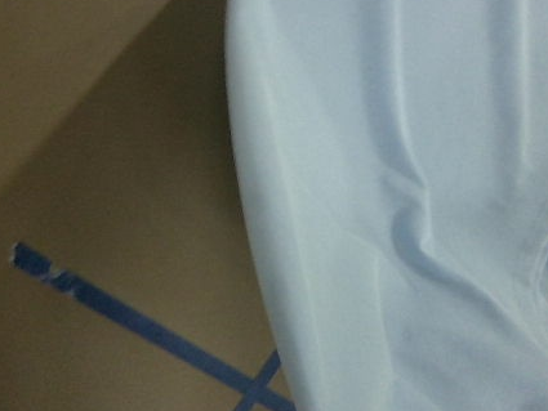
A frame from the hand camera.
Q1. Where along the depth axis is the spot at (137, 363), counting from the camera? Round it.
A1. The depth is 31 centimetres.

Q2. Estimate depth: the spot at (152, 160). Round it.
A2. About 30 centimetres.

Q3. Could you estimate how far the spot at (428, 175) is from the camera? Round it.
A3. Looks like 36 centimetres.

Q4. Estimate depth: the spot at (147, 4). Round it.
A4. The spot at (147, 4) sits about 28 centimetres away.

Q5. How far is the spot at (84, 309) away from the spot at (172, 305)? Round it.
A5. Estimated: 4 centimetres.

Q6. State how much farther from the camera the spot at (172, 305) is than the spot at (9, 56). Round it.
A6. I'd say 6 centimetres.

